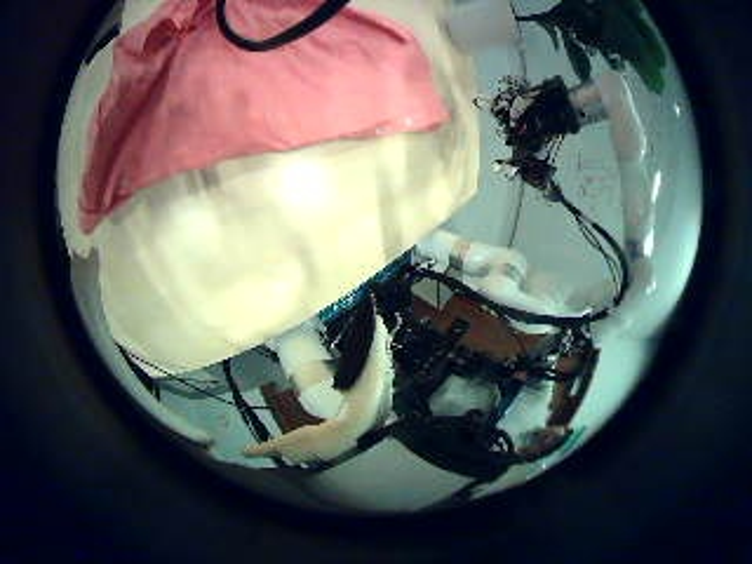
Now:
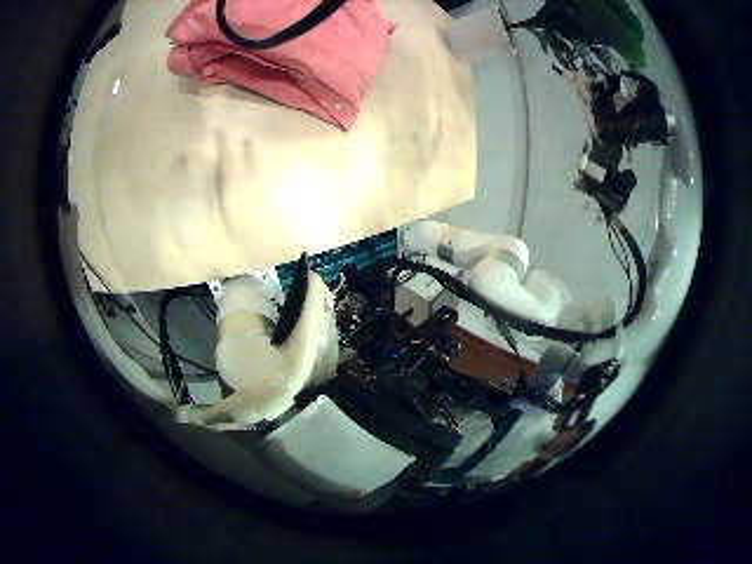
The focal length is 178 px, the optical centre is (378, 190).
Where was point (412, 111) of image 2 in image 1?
[420, 131]
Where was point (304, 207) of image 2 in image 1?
[333, 264]
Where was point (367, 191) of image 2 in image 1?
[386, 228]
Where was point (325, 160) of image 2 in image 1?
[344, 218]
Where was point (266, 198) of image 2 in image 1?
[299, 270]
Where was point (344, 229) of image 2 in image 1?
[369, 266]
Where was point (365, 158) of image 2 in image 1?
[381, 200]
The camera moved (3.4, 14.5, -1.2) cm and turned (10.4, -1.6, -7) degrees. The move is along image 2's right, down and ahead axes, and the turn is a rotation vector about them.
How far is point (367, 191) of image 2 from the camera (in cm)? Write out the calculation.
Same point in image 1: (386, 228)
Lens distortion: small
Without the rotation = (386, 228) rotated by (-10.4, 1.6, 7) degrees = (385, 265)
Parallax in y = 265 - 191 = 74 px
Pixels from centre = 265 - 190 = 75 px
Depth = (focal length * move down - pixels from centre * move ahead) / parallax = (178 * 14.5 - 75 * (-1.2)) / 74 = (2581 - (-90)) / 74 = 2671 / 74 = 36.1 cm
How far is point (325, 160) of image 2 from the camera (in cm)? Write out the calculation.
Same point in image 1: (344, 218)
Lens distortion: small
Without the rotation = (344, 218) rotated by (-10.4, 1.6, 7) degrees = (342, 248)
Parallax in y = 248 - 160 = 88 px
Pixels from centre = 248 - 190 = 58 px
Depth = (focal length * move down - pixels from centre * move ahead) / parallax = (178 * 14.5 - 58 * (-1.2)) / 88 = (2581 - (-69.6)) / 88 = 2650.6 / 88 = 30.1 cm
